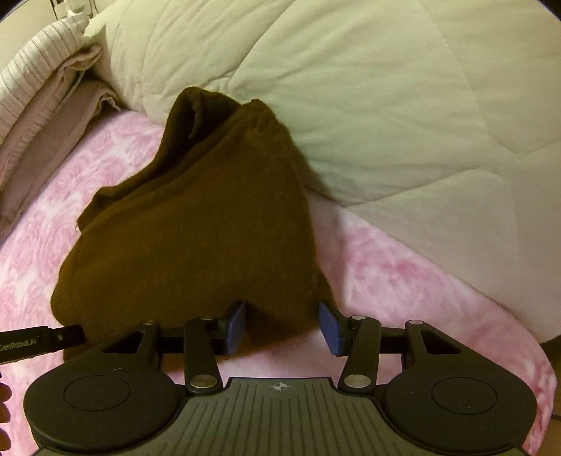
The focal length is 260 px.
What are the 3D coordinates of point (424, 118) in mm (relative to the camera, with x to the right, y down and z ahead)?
(78, -68, 116)

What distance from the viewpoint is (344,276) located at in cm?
18.7

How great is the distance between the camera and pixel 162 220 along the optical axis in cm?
19.0

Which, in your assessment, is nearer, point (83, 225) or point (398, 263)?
point (398, 263)

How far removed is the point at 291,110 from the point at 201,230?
105mm

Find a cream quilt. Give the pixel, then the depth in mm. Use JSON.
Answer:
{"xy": [368, 105], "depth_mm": 133}

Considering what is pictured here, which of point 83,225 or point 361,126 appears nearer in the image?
point 361,126

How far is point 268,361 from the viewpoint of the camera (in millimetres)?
167

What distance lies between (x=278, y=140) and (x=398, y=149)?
0.262 feet

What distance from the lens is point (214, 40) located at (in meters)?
0.177

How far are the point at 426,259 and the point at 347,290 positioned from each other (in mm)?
69

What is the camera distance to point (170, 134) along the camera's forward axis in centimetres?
19.1

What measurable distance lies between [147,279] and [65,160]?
0.493 metres

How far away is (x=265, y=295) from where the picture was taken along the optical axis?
0.157 m

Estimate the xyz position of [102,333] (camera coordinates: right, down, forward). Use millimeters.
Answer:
(-144, 73, 167)

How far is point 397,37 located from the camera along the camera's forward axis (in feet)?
0.323

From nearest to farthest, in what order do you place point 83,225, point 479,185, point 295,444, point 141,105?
point 295,444 < point 479,185 < point 83,225 < point 141,105

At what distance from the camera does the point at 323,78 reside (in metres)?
0.140
